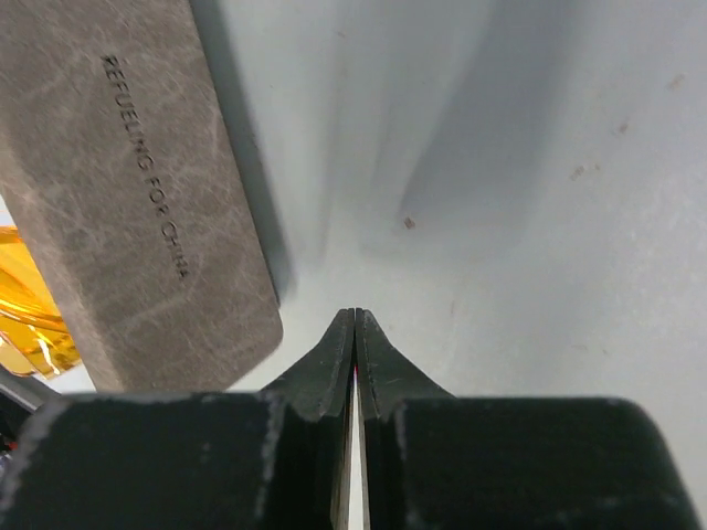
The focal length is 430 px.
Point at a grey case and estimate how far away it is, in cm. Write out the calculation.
Location: (124, 195)
Edges: (17, 222), (233, 159)
Span in the image = sqrt((233 - 17)**2 + (222 - 159)**2) = 225 px
True span ~ 7.0 cm
Depth = focal length * true span / span in the image = 430 * 7.0 / 225 = 13.4 cm
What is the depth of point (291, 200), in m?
0.18
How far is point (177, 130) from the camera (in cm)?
14.3
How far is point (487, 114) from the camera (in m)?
0.14
